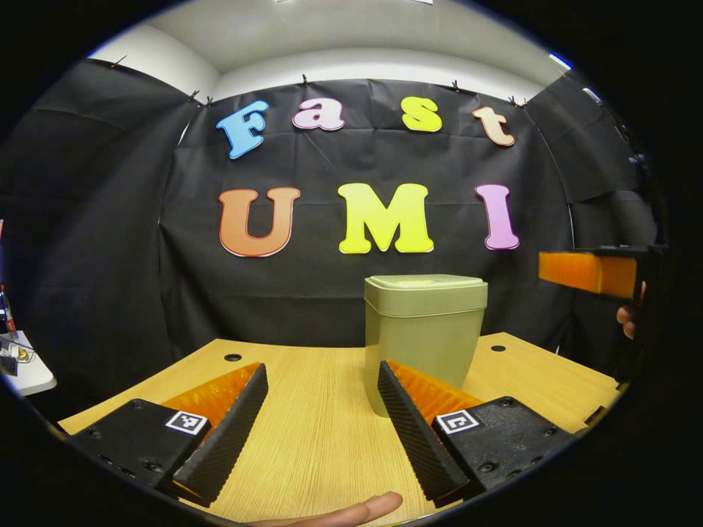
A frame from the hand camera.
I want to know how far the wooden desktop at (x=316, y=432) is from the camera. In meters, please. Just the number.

0.283

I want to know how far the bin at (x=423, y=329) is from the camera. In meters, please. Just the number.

0.313

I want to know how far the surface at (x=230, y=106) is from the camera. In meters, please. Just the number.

0.781

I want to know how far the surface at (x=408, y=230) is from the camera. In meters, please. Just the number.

0.828

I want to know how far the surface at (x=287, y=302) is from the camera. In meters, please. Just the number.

0.762

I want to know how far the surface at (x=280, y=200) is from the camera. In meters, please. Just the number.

0.795

